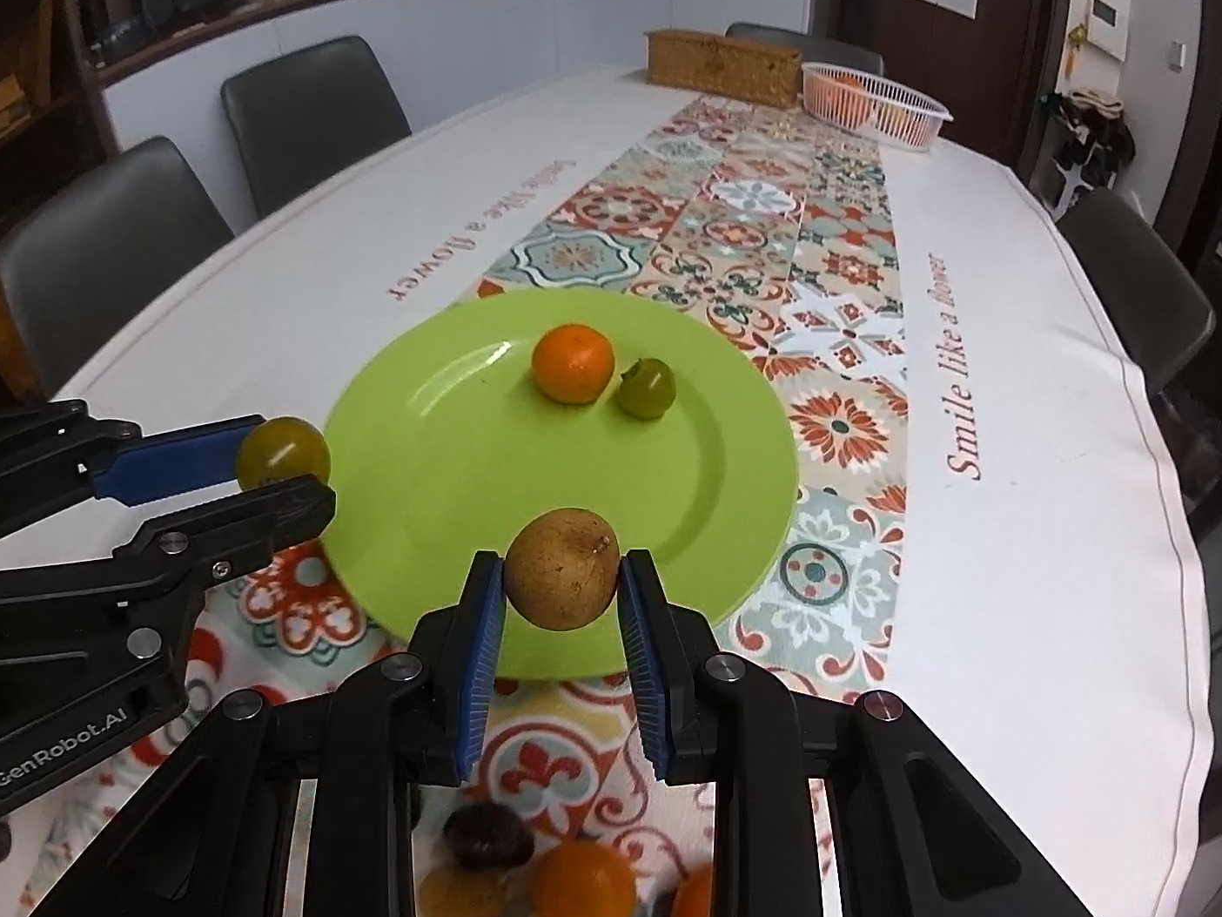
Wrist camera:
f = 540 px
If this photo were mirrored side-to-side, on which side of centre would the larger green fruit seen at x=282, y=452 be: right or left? Right
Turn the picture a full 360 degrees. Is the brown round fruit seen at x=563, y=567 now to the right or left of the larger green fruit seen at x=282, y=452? Right
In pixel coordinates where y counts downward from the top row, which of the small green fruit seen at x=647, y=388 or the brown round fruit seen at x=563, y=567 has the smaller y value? The small green fruit
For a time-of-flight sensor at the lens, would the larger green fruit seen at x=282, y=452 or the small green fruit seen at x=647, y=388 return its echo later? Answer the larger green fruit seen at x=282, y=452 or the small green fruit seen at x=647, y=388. The small green fruit
